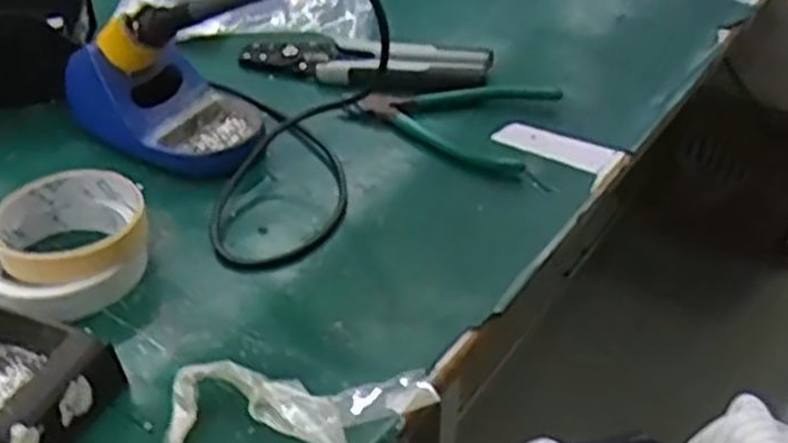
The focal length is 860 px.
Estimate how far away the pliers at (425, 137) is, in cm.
61.9
